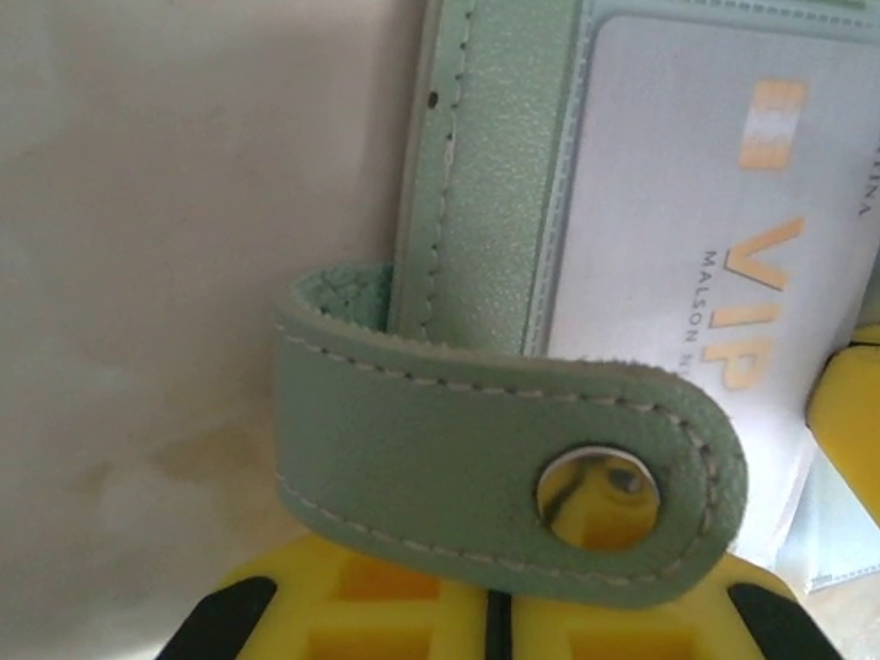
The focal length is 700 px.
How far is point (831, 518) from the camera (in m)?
0.138
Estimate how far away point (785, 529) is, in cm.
12.9
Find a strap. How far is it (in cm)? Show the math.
Pixel: (419, 446)
Endpoints: (277, 373), (727, 542)
Apparent span = √((727 − 277)² + (542 − 373)²) = 481 px
Real span ≈ 4.0 cm
Distance from the camera = focal length × real span ÷ apparent span = 700 × 4.0 ÷ 481 = 5.8 cm
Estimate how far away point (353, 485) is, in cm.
5.7
